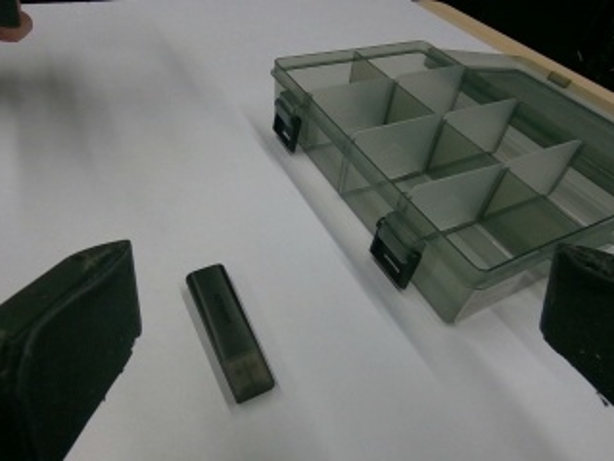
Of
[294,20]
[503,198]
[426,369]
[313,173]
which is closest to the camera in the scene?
[426,369]

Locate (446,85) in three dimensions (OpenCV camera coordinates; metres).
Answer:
(0.098, -0.102, 0.293)

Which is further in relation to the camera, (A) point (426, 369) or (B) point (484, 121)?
(B) point (484, 121)

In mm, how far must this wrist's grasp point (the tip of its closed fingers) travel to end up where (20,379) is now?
76

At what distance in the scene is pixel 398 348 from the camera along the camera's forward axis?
182mm

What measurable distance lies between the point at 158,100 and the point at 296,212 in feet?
0.493

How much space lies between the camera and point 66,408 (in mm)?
61

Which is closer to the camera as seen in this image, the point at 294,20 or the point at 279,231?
the point at 279,231

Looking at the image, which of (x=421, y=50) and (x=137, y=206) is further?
(x=421, y=50)

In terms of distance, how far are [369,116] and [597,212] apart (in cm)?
14.7

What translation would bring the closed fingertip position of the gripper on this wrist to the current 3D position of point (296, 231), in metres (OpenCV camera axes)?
(-0.014, -0.006, 0.112)

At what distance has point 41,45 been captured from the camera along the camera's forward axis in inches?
13.75

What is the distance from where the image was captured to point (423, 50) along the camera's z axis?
1.065 ft

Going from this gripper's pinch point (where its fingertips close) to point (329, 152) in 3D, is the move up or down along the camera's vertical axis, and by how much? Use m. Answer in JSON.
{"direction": "up", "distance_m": 0.051}

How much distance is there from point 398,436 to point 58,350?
0.134m

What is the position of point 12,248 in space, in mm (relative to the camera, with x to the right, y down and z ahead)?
(-143, 9, 200)

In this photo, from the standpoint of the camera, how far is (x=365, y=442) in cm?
15.4

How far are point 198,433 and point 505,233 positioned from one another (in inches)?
7.01

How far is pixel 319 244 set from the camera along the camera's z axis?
0.721 ft

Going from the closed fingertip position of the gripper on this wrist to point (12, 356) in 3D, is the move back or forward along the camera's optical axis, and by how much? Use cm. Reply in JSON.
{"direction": "back", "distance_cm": 6.2}

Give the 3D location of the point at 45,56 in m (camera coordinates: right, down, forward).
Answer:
(-0.213, -0.142, 0.336)

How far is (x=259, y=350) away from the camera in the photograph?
0.550ft

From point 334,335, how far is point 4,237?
169mm

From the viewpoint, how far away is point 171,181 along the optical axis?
0.244 m

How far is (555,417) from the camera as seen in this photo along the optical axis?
167 mm

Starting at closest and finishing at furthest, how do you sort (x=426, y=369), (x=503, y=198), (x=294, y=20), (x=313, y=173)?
(x=426, y=369), (x=503, y=198), (x=313, y=173), (x=294, y=20)

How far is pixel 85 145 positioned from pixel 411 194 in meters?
0.204
